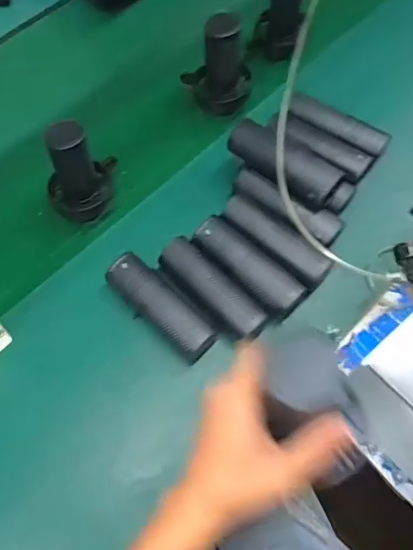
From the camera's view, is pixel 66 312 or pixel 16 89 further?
pixel 16 89

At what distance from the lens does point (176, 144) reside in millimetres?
967

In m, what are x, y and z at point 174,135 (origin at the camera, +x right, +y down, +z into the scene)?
(-0.070, -0.297, 0.964)

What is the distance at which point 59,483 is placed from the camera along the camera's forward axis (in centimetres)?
64.9

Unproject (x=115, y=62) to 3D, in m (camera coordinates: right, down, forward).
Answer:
(-0.196, -0.454, 0.952)

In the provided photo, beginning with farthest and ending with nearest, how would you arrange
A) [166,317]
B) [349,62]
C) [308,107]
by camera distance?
[349,62] → [308,107] → [166,317]

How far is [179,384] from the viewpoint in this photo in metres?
0.706

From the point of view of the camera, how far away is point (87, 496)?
0.655 meters

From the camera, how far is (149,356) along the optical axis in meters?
0.715

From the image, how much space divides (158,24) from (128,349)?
653 mm

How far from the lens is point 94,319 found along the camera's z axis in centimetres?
71.2

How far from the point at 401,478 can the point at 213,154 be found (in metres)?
0.501

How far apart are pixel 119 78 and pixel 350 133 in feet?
1.684

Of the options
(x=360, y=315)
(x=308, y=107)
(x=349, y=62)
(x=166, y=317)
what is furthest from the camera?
(x=349, y=62)

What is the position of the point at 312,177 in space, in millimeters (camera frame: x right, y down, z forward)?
(139, -133, 639)

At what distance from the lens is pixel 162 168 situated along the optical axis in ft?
3.191

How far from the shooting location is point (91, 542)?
0.633 meters

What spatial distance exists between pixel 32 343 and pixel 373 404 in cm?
47.4

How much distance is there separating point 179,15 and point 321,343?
68.7 cm

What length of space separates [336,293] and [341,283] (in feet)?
0.051

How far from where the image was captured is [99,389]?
0.700 meters

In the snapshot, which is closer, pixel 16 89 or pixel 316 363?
pixel 316 363

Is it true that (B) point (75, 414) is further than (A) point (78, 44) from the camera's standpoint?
No
